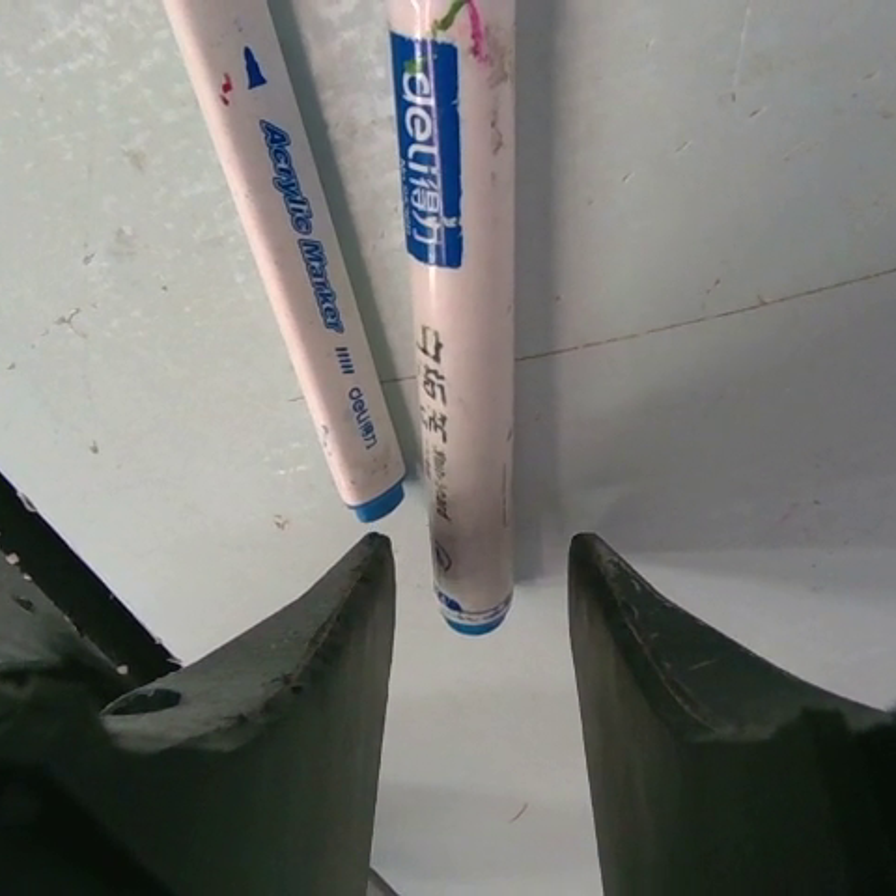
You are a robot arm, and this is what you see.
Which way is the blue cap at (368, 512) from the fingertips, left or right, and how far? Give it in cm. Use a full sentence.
The sideways correction needed to align the end effector with the blue cap at (368, 512) is 2.0 centimeters left.
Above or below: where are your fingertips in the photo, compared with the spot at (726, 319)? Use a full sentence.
The fingertips appear below the spot at (726, 319) in the photo.
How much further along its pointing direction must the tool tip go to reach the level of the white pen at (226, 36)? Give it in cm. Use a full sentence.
Moving straight along its axis, the tool tip reaches the level of the white pen at (226, 36) after 2.3 centimeters.
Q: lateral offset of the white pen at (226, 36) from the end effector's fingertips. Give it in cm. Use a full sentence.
The off-center distance of the white pen at (226, 36) from the gripper centerline is 3.1 centimeters left.
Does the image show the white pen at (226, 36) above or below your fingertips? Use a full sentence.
In the image, the white pen at (226, 36) is above the fingertips.
